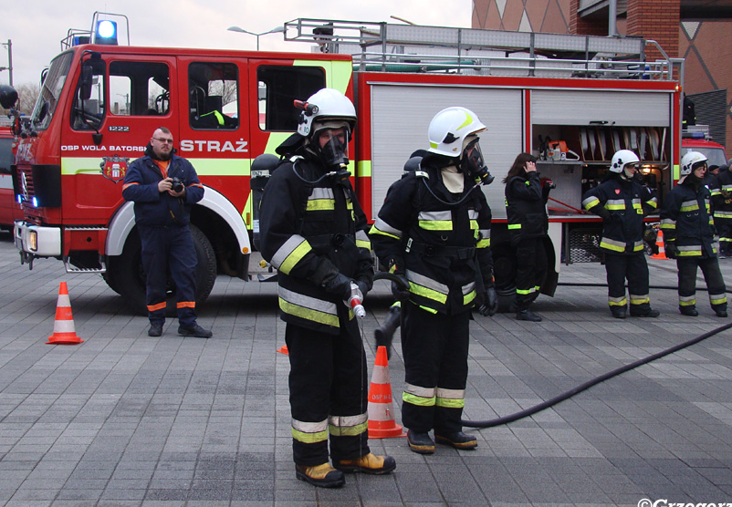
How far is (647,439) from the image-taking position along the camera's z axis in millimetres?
5064

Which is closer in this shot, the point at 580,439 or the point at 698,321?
the point at 580,439

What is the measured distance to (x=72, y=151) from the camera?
844 centimetres

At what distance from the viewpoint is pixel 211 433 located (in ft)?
16.3

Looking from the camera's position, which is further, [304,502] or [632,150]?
[632,150]

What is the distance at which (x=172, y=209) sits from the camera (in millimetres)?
7685

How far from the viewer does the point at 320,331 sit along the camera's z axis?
13.7 feet

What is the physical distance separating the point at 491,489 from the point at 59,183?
612cm

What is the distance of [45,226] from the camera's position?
8.54 m

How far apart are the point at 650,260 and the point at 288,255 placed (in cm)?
1315

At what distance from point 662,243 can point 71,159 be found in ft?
40.1

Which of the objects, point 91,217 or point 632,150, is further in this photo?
point 632,150

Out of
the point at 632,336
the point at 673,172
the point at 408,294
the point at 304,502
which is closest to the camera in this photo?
the point at 304,502

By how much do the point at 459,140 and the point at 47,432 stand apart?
3.15 m

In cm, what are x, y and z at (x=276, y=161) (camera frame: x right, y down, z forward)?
(-93, -95, 808)

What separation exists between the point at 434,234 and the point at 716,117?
23618 millimetres

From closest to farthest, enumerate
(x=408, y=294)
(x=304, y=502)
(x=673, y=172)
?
(x=304, y=502), (x=408, y=294), (x=673, y=172)

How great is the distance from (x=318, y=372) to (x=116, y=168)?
17.1ft

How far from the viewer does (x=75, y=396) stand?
5.72 metres

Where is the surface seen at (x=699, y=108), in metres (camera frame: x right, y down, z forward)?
(11.00, -4.77, 25.97)

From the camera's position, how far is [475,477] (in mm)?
4372

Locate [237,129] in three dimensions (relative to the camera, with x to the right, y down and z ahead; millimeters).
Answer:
(-1447, -1405, 8845)

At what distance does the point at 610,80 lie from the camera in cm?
998
